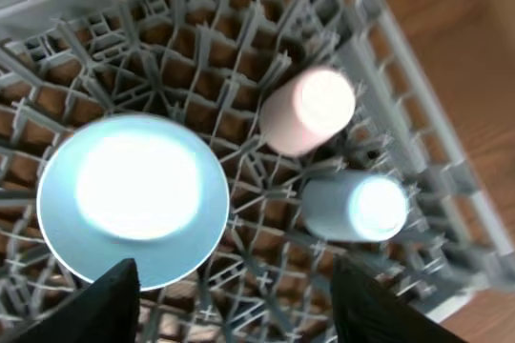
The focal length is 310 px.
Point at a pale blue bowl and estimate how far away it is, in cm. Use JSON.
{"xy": [132, 199], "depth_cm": 22.6}
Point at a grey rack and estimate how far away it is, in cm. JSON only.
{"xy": [251, 276], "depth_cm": 33.0}
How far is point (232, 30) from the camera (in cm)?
35.3
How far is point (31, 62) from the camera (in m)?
0.31
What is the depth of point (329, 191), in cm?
28.5
